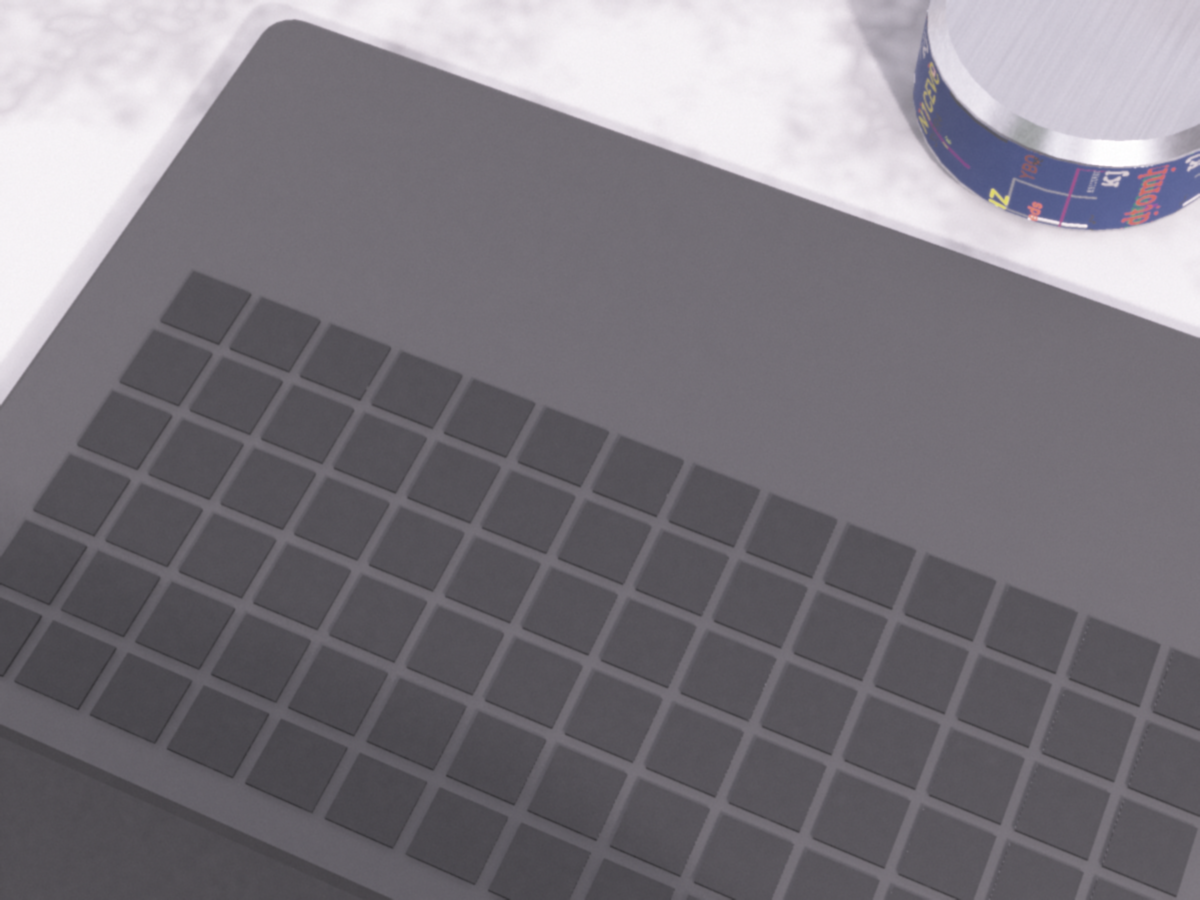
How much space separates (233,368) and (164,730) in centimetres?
9.2

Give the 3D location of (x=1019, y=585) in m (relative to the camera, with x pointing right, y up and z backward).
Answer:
(0.094, -0.030, -0.461)

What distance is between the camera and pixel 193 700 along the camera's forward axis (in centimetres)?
44.5

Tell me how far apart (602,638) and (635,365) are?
0.237 feet

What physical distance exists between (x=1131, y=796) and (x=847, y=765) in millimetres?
60

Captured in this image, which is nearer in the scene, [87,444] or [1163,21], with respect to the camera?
[87,444]

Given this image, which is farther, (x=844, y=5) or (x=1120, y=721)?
(x=844, y=5)

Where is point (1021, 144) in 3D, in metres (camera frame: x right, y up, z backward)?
(0.103, 0.074, -0.501)

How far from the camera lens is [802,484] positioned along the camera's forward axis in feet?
1.55

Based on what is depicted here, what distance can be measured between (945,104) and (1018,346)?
0.07 metres

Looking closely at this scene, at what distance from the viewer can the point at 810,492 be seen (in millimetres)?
473

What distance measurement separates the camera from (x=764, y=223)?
512 millimetres

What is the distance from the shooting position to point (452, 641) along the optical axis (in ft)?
1.48

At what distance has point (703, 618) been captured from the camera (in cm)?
45.6

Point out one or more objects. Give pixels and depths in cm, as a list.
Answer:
- laptop (581, 534): 46.5 cm

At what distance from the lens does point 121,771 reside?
0.44 m

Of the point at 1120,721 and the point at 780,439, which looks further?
the point at 780,439

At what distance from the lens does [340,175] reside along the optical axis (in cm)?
51.8
